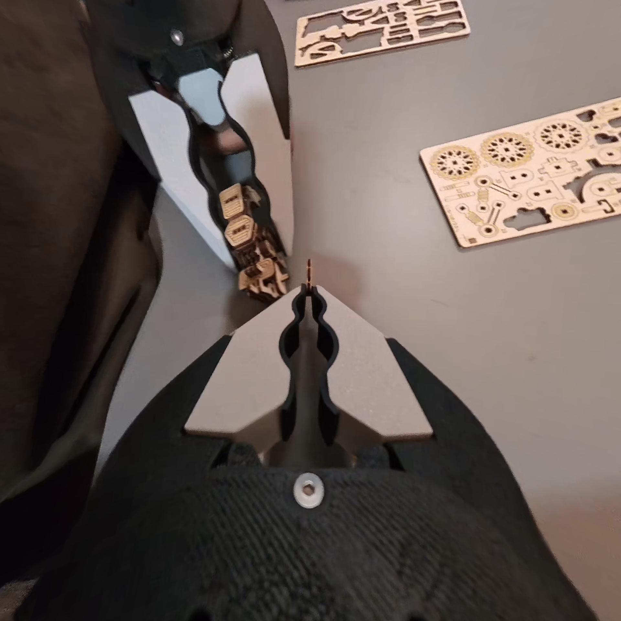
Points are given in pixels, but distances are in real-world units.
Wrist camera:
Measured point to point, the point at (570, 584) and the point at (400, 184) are 0.21 metres apart.
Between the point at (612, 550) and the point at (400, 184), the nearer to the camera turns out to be the point at (612, 550).
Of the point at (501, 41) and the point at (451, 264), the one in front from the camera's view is the point at (451, 264).
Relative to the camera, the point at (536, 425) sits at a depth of 0.13 metres.
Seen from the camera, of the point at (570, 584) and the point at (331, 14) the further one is the point at (331, 14).
